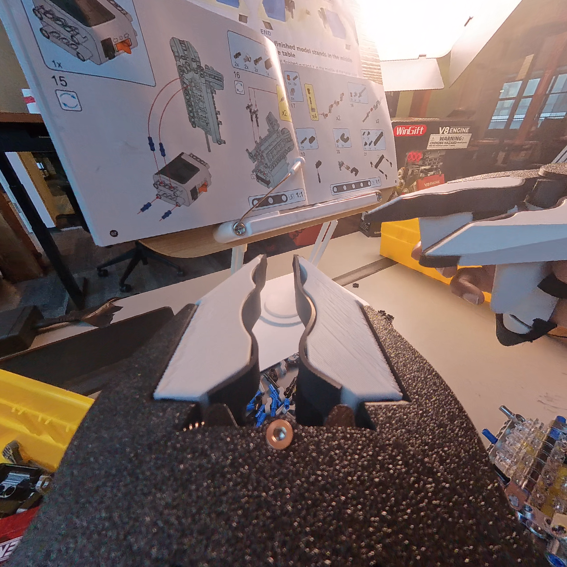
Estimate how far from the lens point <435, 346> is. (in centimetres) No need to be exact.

30 centimetres

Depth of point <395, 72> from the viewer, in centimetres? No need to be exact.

50 centimetres

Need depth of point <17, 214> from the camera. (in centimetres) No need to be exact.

266 centimetres

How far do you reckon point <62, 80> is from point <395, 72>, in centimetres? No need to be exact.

62 centimetres

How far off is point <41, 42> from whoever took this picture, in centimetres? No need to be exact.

10 centimetres

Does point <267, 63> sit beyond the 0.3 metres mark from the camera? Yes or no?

No

